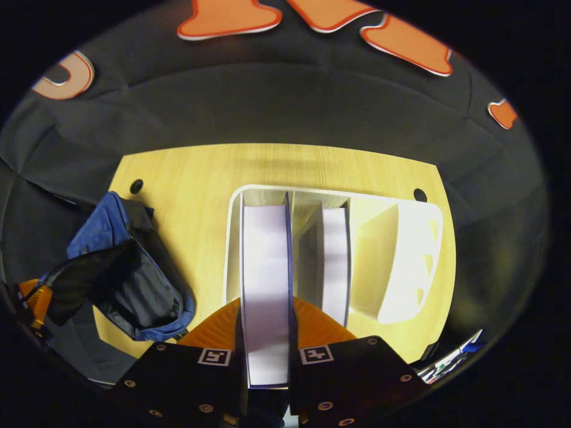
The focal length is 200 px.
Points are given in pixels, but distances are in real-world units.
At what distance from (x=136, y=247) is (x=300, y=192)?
36.4cm

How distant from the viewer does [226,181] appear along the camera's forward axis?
45.9 centimetres

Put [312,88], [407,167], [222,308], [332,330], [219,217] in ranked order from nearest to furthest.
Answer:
[332,330]
[222,308]
[312,88]
[219,217]
[407,167]

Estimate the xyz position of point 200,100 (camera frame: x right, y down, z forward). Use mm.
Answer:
(-146, -241, 267)

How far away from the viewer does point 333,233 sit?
19.6 cm

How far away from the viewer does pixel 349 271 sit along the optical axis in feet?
0.602

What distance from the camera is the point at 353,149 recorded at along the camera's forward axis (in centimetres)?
49.7

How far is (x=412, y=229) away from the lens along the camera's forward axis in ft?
0.862

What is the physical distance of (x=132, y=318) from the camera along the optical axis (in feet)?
0.914

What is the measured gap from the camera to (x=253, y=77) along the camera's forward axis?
0.725ft

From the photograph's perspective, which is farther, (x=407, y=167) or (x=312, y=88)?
(x=407, y=167)

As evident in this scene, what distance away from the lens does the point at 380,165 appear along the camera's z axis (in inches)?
19.80

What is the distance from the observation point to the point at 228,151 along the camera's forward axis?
488mm

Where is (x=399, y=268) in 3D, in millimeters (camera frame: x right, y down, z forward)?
(186, 95, 256)

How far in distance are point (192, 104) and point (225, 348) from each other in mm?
404

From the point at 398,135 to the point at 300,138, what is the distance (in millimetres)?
249

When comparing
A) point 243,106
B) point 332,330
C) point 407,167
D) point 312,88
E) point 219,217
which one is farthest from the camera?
point 407,167

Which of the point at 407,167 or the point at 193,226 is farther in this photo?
the point at 407,167

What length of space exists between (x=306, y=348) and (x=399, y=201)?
0.271 metres

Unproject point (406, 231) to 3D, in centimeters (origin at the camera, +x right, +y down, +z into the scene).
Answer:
(19.5, 3.0, 26.1)

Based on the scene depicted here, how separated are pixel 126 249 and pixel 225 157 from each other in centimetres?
36.7

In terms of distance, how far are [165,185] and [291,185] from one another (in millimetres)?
344

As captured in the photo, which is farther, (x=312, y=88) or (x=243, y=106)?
(x=243, y=106)
